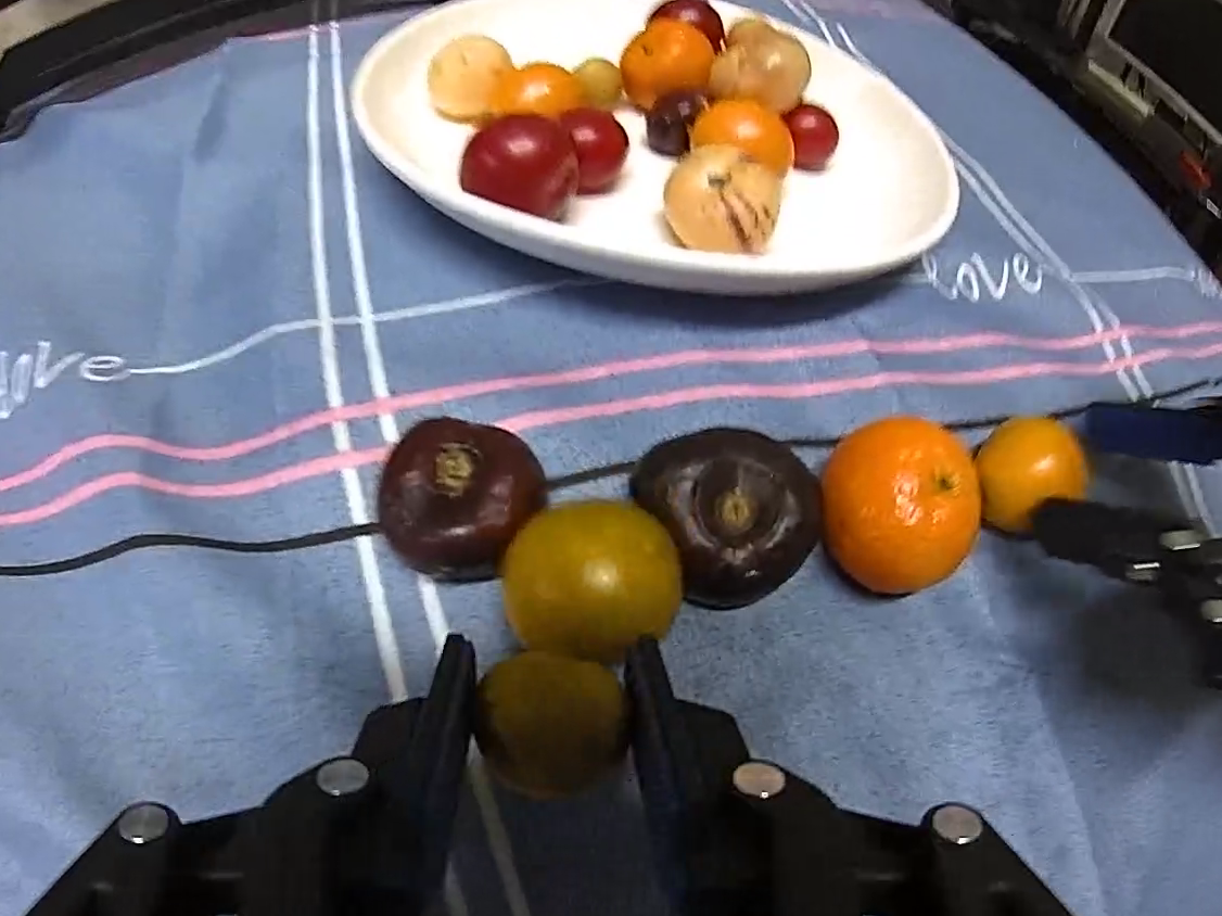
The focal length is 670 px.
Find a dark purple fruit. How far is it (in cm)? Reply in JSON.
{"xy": [461, 495], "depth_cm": 15.5}
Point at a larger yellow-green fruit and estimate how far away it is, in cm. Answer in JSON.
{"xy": [592, 579], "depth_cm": 13.0}
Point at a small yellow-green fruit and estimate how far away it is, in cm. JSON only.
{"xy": [554, 723], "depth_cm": 10.1}
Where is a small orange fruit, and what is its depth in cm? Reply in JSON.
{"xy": [1028, 473], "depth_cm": 15.8}
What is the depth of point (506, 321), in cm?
20.5
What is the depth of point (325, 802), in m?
0.072
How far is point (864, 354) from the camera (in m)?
0.204
